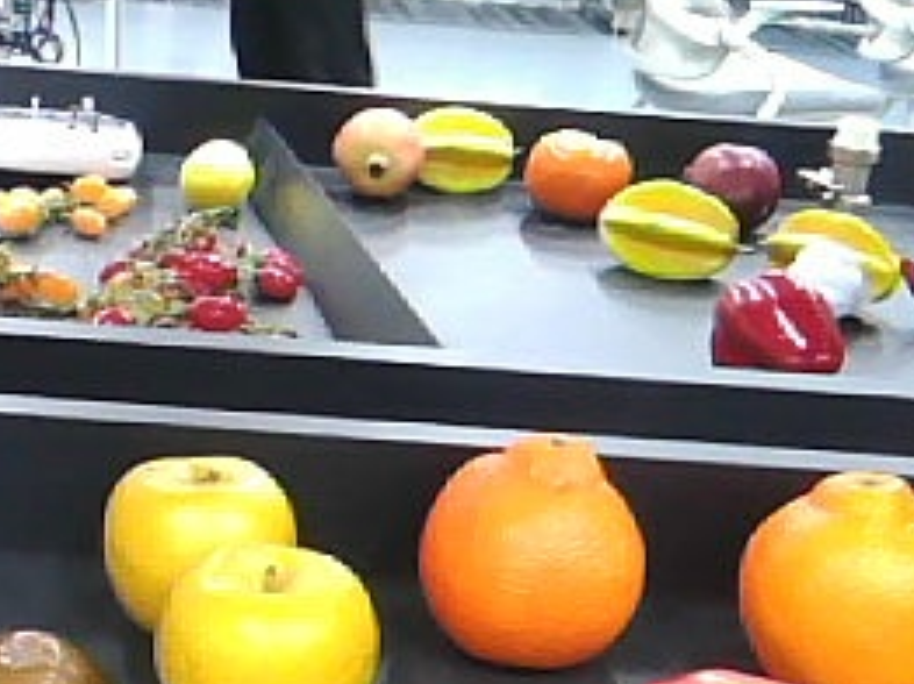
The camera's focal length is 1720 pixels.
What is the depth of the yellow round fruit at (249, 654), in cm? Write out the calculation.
True size: about 8.3 cm
Opposite edges: (155, 654), (378, 654)
Size in the image = 378 - 155 = 223 px
Depth = focal length * true size / size in the image = 1720 * 8.3 / 223 = 64.0 cm
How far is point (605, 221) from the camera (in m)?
1.338
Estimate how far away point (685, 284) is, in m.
1.322
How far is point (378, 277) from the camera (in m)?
1.137
